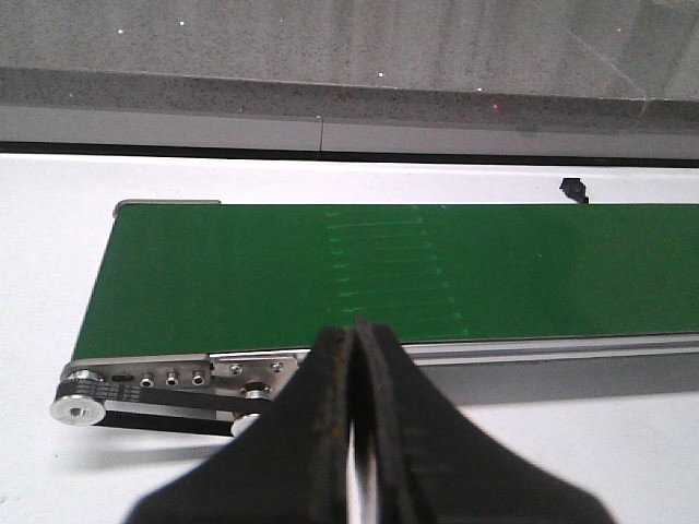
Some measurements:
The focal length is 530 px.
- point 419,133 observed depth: 24.7 in
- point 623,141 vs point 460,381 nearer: Point 460,381
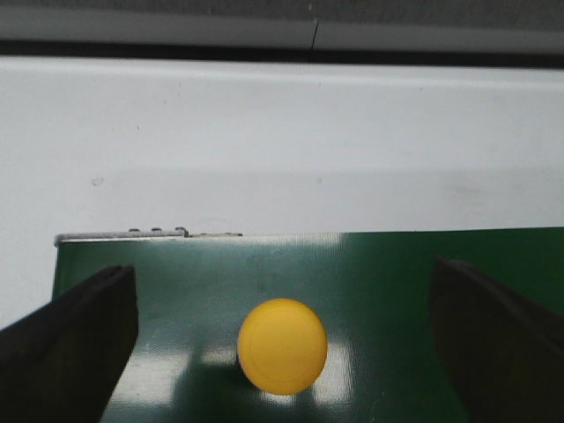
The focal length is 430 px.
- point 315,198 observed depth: 13.8 in
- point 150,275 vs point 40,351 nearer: Point 40,351
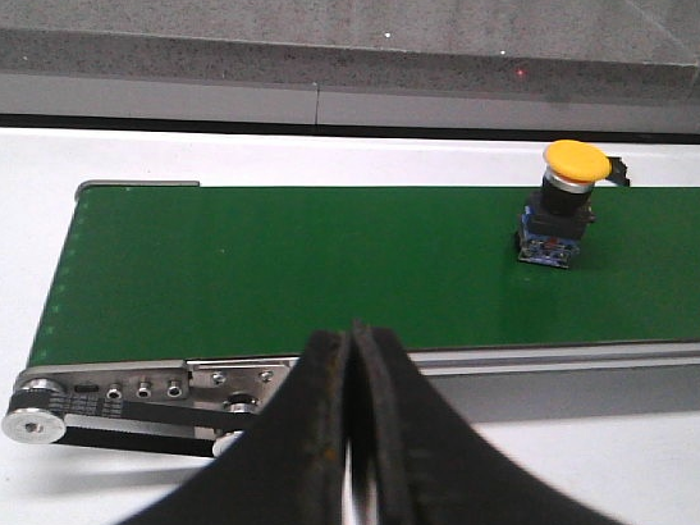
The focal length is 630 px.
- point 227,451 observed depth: 3.0 in
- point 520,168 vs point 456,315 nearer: Point 456,315
